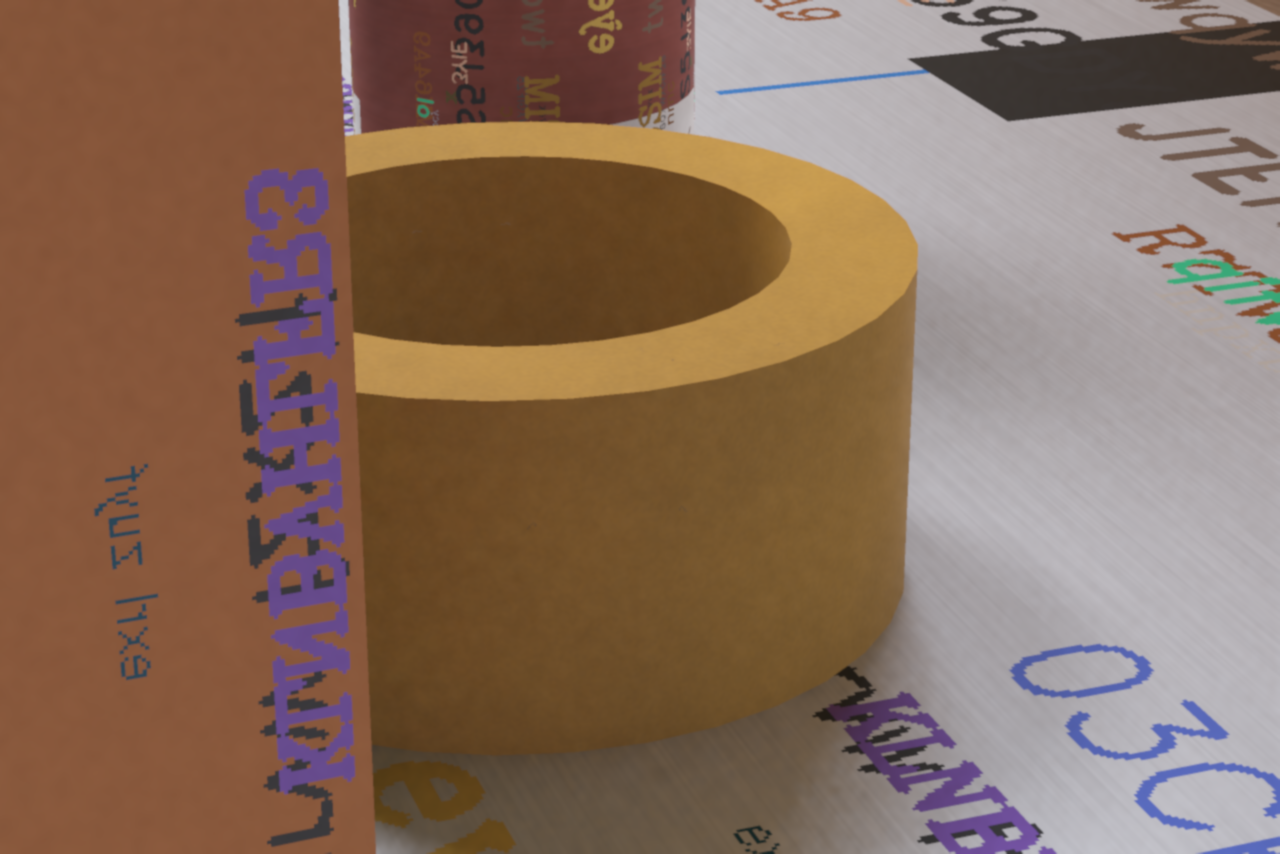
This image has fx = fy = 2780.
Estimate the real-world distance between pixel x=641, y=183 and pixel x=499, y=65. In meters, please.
0.093

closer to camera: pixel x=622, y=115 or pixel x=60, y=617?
pixel x=60, y=617

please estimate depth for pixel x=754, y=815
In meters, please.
0.334

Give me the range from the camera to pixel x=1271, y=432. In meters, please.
0.439

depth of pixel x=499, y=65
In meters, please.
0.495

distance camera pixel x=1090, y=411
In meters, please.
0.447

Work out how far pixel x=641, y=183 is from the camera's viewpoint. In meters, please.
0.410

